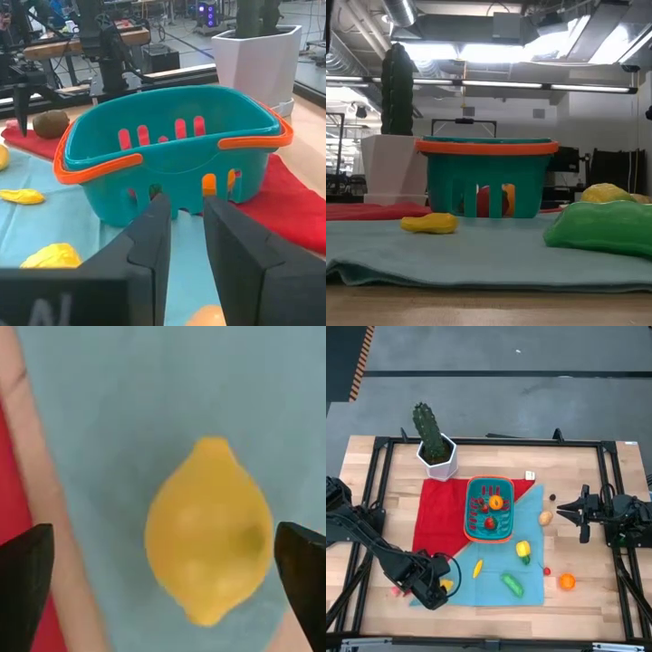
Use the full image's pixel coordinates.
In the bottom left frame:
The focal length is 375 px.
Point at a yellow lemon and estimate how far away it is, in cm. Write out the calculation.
Position in the image: (206, 530)
Edge pixels: (167, 480), (256, 590)
Span in pixels = √((256 − 167)² + (590 − 480)²) = 141 px
True span ≈ 4.6 cm
Distance from the camera = focal length × true span ÷ span in pixels = 375 × 4.6 ÷ 141 = 12.2 cm
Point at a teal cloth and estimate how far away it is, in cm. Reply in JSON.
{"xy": [129, 366], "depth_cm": 14.3}
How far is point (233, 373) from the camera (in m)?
0.148
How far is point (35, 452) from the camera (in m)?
0.141
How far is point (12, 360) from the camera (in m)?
0.139
